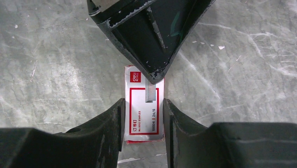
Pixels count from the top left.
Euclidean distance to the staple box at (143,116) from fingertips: 1.5 cm
